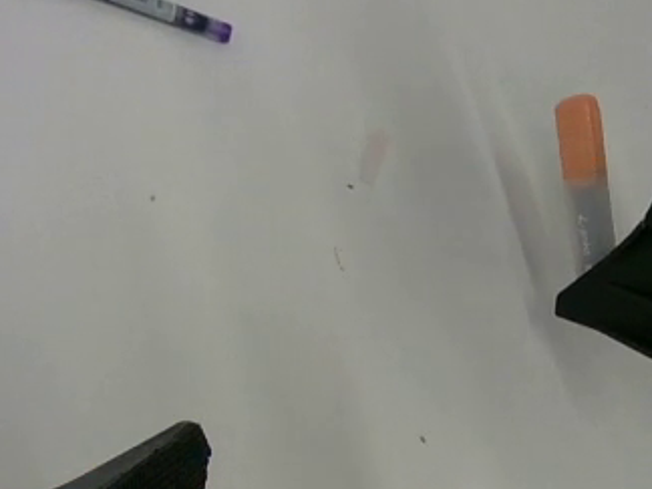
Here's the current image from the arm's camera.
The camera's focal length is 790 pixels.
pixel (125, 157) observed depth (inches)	15
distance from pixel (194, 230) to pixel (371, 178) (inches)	4
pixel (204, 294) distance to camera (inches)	14
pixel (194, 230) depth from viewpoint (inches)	15
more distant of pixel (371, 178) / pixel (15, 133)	pixel (371, 178)
